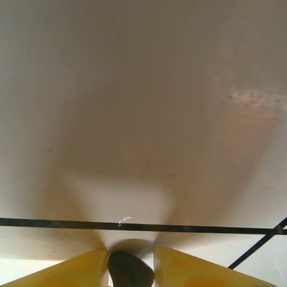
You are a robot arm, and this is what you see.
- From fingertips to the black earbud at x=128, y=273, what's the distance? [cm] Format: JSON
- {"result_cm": 0.4}
